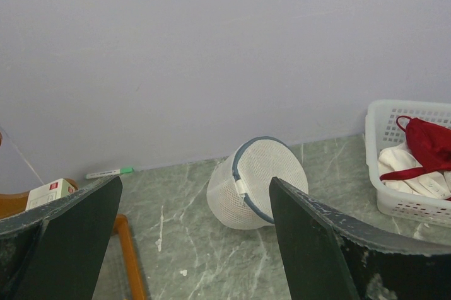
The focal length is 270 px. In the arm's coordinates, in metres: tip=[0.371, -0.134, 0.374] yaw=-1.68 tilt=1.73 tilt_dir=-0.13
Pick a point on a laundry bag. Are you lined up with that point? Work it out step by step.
Laundry bag: pixel (262, 161)
Going straight down, the gripper lands: below the picture
Error right in the picture ≈ 0.074 m
Error up in the picture ≈ 0.254 m
Picture right, in the arm's axes = (cos(yaw), sin(yaw)) = (cos(-1.68), sin(-1.68)) = (-0.109, -0.994)
Picture up, in the arm's axes = (-sin(yaw), cos(yaw)) = (0.994, -0.109)
Move = error right * picture right + error up * picture up = 0.074 * (-0.109, -0.994) + 0.254 * (0.994, -0.109) = (0.244, -0.101) m
New position = tip + move = (0.371, -0.134) + (0.244, -0.101) = (0.615, -0.235) m
Distance to move = sqrt(0.244^2 + (-0.101)^2) = 0.264 m
Lined up (within 0.02 m)? 0.264 >= 0.02, so no
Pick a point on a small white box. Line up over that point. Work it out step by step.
Small white box: pixel (58, 189)
Going straight down, the gripper lands: below the picture
Error right in the picture ≈ -0.239 m
Error up in the picture ≈ 0.161 m
Picture right, in the arm's axes = (cos(yaw), sin(yaw)) = (cos(-1.68), sin(-1.68)) = (-0.109, -0.994)
Picture up, in the arm's axes = (-sin(yaw), cos(yaw)) = (0.994, -0.109)
Move = error right * picture right + error up * picture up = -0.239 * (-0.109, -0.994) + 0.161 * (0.994, -0.109) = (0.186, 0.220) m
New position = tip + move = (0.371, -0.134) + (0.186, 0.220) = (0.557, 0.086) m
Distance to move = sqrt(0.186^2 + 0.220^2) = 0.288 m
Already lined up (within 0.02 m)? 0.288 >= 0.02, so no
